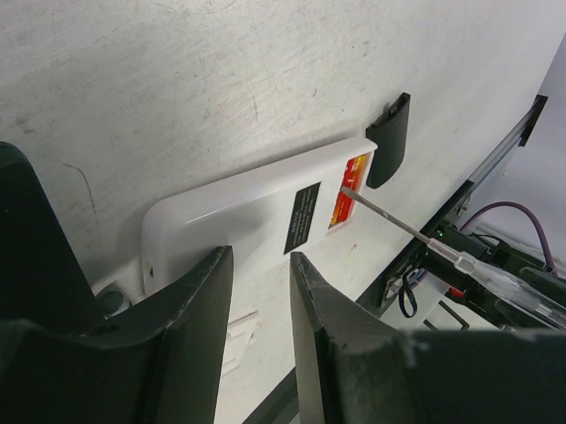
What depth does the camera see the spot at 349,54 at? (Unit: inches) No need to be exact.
About 7 inches from the camera.
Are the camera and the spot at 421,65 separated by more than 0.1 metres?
Yes.
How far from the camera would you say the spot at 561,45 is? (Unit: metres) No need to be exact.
I'd say 0.53 metres.
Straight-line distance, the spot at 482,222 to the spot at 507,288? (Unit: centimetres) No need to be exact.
Best guess: 65 centimetres.
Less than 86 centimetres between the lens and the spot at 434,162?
Yes.
